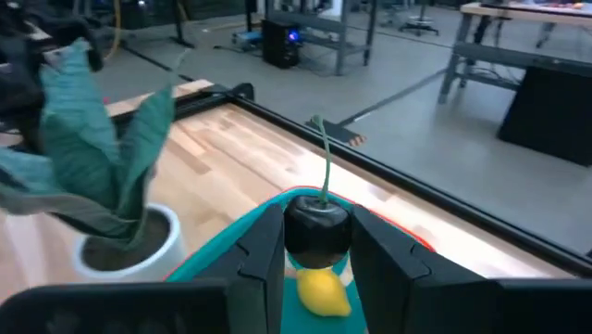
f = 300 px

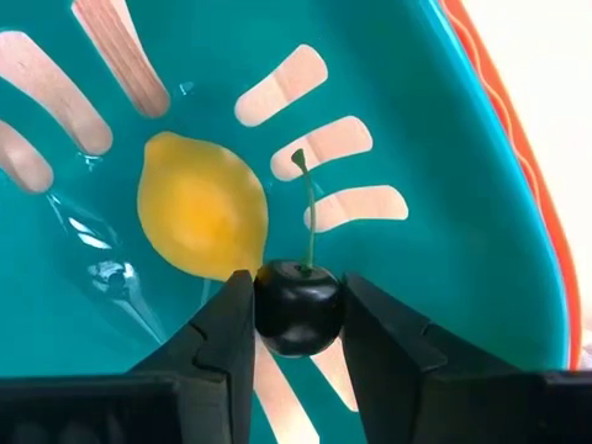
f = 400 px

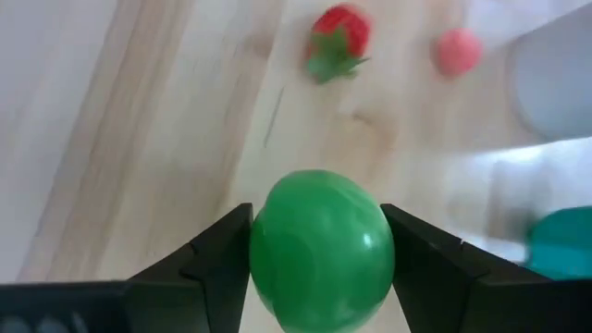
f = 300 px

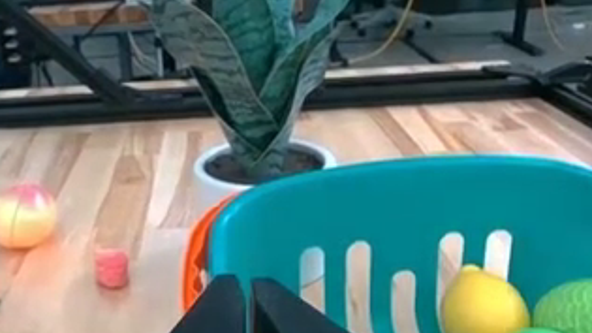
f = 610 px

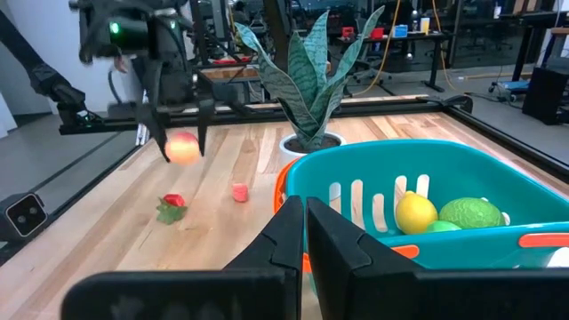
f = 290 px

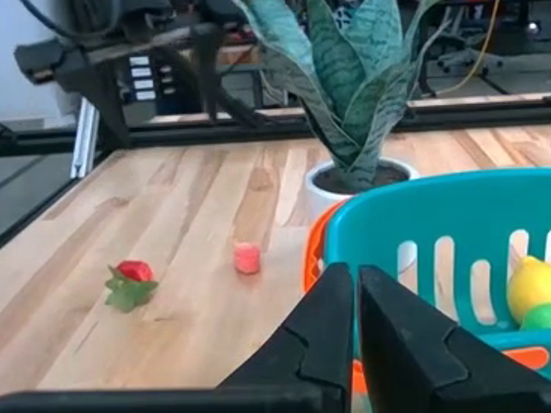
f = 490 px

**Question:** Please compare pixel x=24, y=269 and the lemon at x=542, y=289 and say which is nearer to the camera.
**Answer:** lemon at x=542, y=289

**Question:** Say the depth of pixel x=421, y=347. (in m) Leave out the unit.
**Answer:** 0.07

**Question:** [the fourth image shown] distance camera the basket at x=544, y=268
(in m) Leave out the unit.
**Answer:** 0.33

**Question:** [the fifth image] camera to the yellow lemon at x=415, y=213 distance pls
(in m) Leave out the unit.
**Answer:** 0.29

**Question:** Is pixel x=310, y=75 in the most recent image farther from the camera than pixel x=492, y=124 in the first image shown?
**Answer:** no

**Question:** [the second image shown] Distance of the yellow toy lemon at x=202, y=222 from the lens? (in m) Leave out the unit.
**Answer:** 0.16

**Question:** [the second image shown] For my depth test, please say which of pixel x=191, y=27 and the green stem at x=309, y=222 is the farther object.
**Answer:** green stem at x=309, y=222

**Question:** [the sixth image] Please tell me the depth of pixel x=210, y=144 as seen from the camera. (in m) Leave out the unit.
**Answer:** 0.75

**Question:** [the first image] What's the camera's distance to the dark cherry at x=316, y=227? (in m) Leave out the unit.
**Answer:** 0.10

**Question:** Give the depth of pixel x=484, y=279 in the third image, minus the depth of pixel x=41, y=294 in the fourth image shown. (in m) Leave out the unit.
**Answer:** -0.34

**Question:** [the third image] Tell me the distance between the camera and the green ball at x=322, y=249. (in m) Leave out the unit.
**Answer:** 0.08

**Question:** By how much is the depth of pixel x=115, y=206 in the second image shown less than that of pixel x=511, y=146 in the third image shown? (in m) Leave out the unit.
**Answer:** 0.07

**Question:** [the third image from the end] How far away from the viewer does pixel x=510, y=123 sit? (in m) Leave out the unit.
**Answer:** 0.67

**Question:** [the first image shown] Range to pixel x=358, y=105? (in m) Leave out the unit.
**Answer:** 2.52

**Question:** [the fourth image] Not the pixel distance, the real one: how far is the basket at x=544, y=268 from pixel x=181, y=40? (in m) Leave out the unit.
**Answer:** 0.24

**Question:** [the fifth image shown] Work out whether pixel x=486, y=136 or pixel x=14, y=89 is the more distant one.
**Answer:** pixel x=14, y=89

